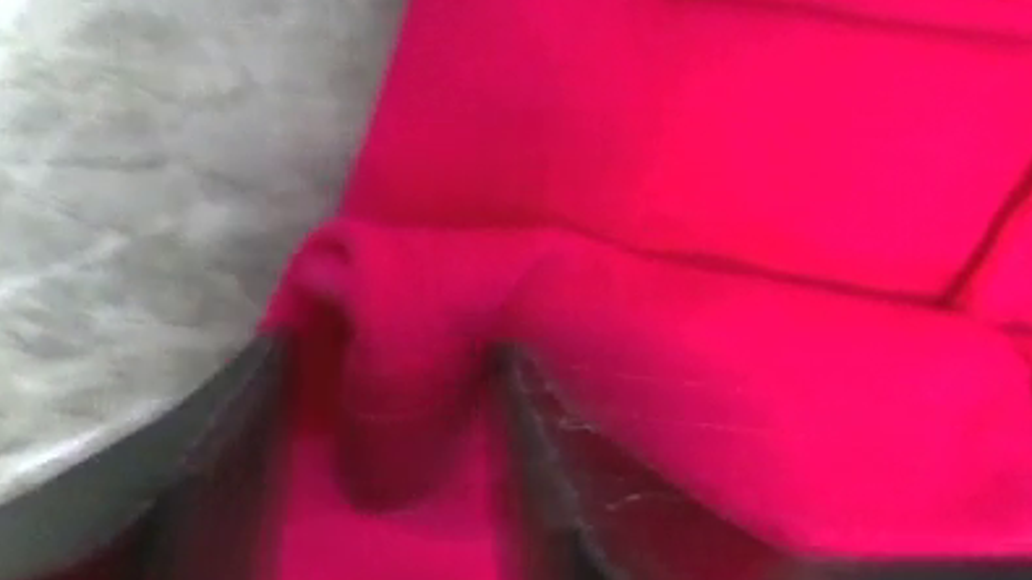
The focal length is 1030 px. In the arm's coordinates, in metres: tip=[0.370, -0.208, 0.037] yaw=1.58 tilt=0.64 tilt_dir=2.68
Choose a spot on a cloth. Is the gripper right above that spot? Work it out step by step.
Cloth: at (819, 108)
Spot straight below the gripper: (382, 350)
Gap right in the image ≈ 0.079 m
Gap up in the image ≈ 0.030 m
Image right, in the arm's axes = (cos(yaw), sin(yaw)) = (cos(1.58), sin(1.58)) = (-0.009, 1.000)
Image up, in the arm's axes = (-sin(yaw), cos(yaw)) = (-1.000, -0.009)
Move = gap right * image right + gap up * image up = 0.079 * (-0.009, 1.000) + 0.030 * (-1.000, -0.009) = (-0.031, 0.079) m
Target = tip + move = (0.370, -0.208) + (-0.031, 0.079) = (0.339, -0.129) m
Distance to move = sqrt((-0.031)^2 + 0.079^2) = 0.085 m
Lined up (within 0.02 m)? 0.085 >= 0.02, so no
